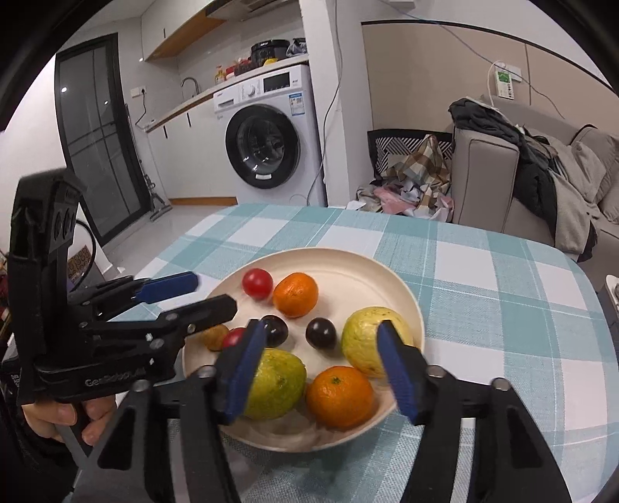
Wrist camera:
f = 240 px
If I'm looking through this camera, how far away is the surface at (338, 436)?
11.5cm

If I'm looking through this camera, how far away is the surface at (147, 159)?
164.1cm

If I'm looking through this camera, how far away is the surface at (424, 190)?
115.2cm

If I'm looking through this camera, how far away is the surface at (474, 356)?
15.5cm

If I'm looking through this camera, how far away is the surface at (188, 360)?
16.0cm

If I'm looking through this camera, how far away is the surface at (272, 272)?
25.3cm

